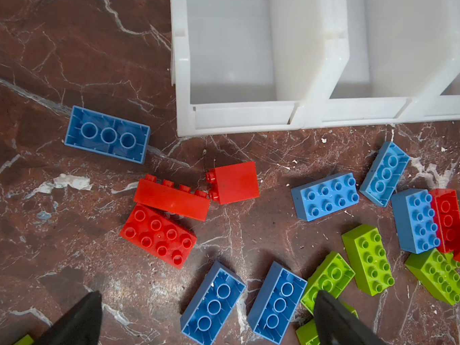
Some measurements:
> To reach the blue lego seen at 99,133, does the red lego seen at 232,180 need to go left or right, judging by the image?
left
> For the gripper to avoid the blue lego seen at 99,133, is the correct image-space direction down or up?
down
